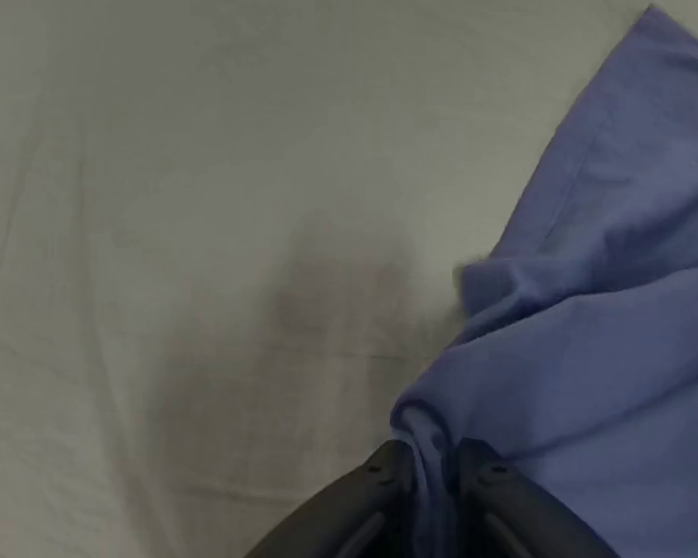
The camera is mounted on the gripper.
Prompt: Is pixel (503, 270) nearer the camera than pixel (603, 340) is? True or false?
Response: false

Prompt: Which object lies further away from the lens, pixel (80, 46) or pixel (60, 372)?
Response: pixel (80, 46)

Prompt: What's the z-distance of pixel (551, 549) from the camera? [cm]
Response: approx. 5.9 cm

Prompt: Could you check if pixel (296, 353) is closer to the camera than 6 cm? True or false?
Response: false

Prompt: In this photo, does pixel (85, 350) lie less than 20 cm from the point the shot was taken from? True or false?
Response: true

